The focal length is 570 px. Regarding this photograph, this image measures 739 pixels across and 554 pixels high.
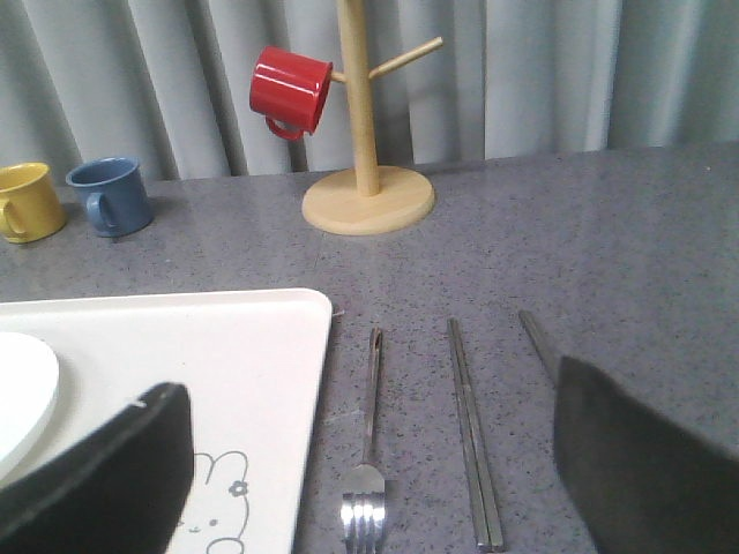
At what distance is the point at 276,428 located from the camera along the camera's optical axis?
0.378 meters

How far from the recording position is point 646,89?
2.211ft

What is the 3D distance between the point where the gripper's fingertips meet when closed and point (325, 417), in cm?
27.8

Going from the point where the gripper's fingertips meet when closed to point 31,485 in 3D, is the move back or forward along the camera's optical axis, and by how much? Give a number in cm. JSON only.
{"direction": "back", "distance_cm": 3.9}

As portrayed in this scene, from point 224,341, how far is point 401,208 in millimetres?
238

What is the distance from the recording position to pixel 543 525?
306mm

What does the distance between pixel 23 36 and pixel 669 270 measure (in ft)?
2.452

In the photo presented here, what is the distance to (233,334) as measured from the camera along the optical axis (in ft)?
1.519

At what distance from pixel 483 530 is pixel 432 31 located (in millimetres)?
519

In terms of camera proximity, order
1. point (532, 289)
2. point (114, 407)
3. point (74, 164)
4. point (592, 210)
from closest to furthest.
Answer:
point (114, 407) → point (532, 289) → point (592, 210) → point (74, 164)

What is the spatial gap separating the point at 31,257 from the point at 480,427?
0.500m

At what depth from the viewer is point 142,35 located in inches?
25.60

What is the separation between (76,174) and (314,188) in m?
0.256

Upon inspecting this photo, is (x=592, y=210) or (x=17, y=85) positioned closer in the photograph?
(x=592, y=210)

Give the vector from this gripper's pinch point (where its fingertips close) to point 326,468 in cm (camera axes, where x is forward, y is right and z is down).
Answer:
(23.3, -2.7, 9.3)

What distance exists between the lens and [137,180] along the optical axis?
62.6cm

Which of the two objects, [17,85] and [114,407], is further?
[17,85]

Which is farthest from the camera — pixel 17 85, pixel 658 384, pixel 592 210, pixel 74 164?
pixel 74 164

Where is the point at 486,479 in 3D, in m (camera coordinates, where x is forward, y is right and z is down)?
(0.332, 0.070, 0.125)

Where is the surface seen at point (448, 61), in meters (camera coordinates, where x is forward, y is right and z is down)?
(0.662, 0.096, -0.234)

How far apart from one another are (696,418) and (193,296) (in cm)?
38.8

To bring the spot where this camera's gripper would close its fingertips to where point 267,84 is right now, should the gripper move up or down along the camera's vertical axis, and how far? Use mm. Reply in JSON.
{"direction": "up", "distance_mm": 202}

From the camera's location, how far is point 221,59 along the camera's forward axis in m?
0.677

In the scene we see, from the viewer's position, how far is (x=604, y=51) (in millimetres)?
635

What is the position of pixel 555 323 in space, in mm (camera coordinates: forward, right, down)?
(439, 146, 46)

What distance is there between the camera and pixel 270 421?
1.257 ft
